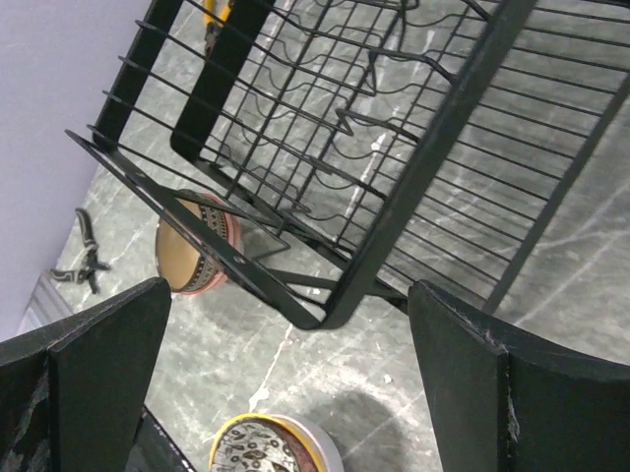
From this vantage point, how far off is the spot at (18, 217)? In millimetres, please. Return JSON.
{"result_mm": 695}
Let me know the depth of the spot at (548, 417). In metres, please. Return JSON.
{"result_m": 0.064}
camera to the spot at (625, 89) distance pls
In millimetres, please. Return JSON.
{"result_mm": 326}
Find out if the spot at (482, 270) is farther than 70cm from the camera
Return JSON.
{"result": false}
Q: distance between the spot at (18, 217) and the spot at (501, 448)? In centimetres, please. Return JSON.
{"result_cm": 81.5}
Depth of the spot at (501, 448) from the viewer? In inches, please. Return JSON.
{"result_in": 3.1}
